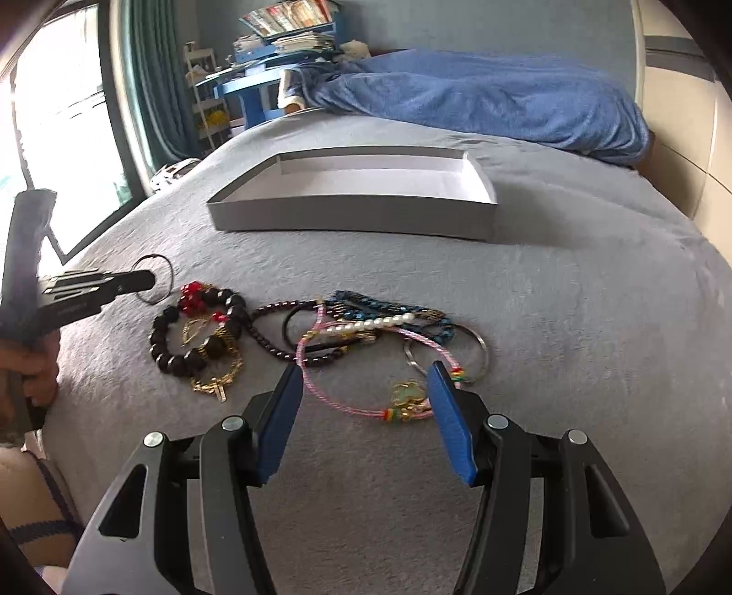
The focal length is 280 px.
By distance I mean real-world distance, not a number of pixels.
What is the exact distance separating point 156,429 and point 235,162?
21.88 inches

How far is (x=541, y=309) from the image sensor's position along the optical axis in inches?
6.72

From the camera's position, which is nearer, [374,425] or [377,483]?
[377,483]

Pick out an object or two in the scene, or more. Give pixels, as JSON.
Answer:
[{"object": "pink cord bracelet", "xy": [330, 389]}]

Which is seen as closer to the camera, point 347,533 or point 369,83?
point 347,533

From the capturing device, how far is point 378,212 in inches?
9.24

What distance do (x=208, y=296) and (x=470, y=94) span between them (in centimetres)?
96.4

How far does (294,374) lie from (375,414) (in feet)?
0.156

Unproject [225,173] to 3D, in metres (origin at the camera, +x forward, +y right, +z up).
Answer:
(0.457, -0.264, 0.244)

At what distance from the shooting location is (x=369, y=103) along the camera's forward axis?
0.834 meters

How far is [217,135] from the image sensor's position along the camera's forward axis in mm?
1712

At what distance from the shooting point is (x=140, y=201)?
1547 millimetres

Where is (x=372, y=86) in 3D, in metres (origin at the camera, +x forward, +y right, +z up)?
(0.812, 0.036, 0.780)

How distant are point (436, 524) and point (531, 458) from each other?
5.7 centimetres

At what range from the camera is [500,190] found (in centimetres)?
32.8

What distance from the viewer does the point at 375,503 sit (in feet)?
0.317

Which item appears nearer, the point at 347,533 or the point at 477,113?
the point at 347,533

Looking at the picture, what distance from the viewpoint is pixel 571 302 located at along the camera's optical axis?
17.3 centimetres
